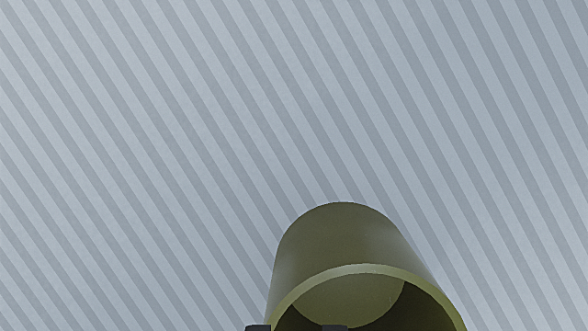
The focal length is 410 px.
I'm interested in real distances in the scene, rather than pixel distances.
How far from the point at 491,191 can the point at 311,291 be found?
0.10 meters

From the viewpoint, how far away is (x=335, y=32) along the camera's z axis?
0.614ft

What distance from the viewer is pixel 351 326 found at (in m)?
0.20

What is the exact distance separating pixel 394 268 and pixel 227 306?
0.12 meters

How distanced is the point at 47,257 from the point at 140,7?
0.434 ft

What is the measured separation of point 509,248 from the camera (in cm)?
20.1

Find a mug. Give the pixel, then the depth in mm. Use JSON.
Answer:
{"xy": [358, 296], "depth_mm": 203}

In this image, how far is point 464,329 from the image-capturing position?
0.13 metres

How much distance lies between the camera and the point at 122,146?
19.8cm

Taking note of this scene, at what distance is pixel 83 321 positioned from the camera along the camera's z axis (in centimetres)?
21.3

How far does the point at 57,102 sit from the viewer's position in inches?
7.69

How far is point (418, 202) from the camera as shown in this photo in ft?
0.65

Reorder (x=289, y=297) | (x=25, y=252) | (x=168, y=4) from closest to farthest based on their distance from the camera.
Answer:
(x=289, y=297), (x=168, y=4), (x=25, y=252)

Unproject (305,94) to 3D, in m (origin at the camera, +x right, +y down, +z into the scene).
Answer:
(0.005, -0.033, 0.192)

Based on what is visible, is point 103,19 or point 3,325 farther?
point 3,325

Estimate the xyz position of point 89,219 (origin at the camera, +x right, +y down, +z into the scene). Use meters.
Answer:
(-0.102, 0.027, 0.204)

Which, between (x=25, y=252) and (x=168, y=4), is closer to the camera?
(x=168, y=4)

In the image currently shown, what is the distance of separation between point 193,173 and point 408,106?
107 mm
